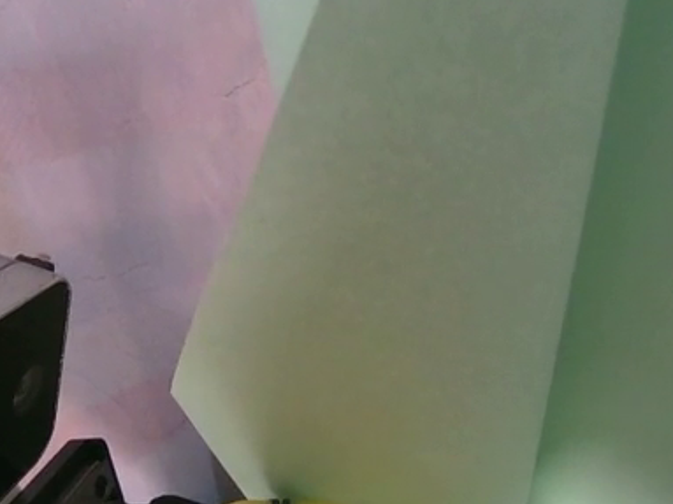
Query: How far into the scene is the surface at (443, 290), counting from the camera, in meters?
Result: 0.093
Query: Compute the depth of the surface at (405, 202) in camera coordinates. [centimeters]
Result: 9.0
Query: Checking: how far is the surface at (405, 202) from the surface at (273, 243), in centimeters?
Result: 1.9
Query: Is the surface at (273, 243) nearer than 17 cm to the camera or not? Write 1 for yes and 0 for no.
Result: 1
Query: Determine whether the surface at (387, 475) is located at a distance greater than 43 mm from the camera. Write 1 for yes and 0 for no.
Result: 1
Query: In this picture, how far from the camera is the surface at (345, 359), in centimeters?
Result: 9.6
